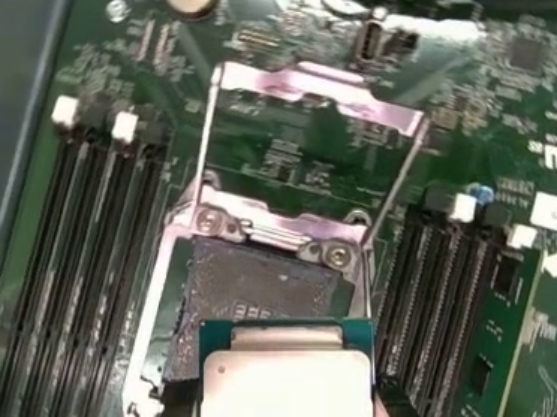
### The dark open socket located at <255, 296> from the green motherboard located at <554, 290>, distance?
10.8 cm

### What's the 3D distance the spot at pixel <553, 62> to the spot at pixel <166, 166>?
14.4 cm

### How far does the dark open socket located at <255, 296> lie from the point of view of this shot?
21.2 cm

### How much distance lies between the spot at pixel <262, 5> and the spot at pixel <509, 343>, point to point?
13.9 cm

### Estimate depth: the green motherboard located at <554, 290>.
22.0 cm

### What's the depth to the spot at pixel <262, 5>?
20.8 cm

